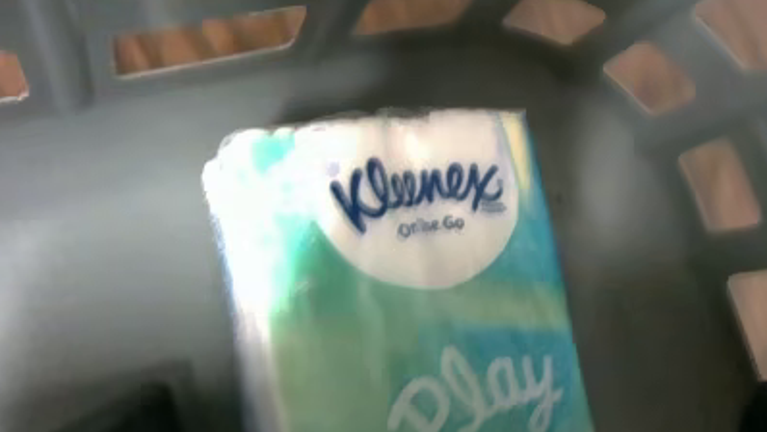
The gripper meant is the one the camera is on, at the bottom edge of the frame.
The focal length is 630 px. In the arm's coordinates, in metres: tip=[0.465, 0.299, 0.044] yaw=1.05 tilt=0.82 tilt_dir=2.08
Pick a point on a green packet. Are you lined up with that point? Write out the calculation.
Green packet: at (421, 415)
Spot straight below the gripper: (447, 419)
Error right in the image ≈ -0.008 m
Error up in the image ≈ 0.001 m
Image right, in the arm's axes = (cos(yaw), sin(yaw)) = (cos(1.05), sin(1.05)) = (0.498, 0.867)
Image up, in the arm's axes = (-sin(yaw), cos(yaw)) = (-0.867, 0.498)
Move = error right × image right + error up × image up = -0.008 × (0.498, 0.867) + 0.001 × (-0.867, 0.498) = (-0.005, -0.006) m
Target = tip + move = (0.465, 0.299) + (-0.005, -0.006) = (0.460, 0.293) m
Length of the move = √((-0.005)² + (-0.006)²) = 0.008 m
Lined up (within 0.02 m)? 0.008 < 0.02, so yes
